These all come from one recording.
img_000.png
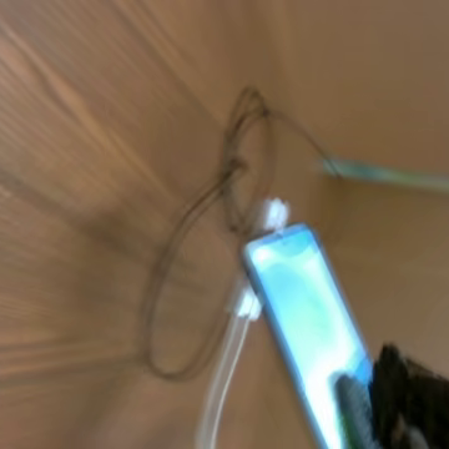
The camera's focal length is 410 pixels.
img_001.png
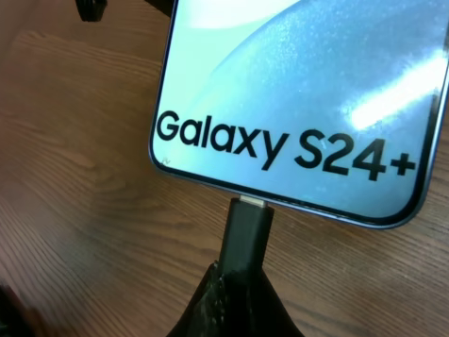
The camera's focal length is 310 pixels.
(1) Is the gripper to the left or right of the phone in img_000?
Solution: left
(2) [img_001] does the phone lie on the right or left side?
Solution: right
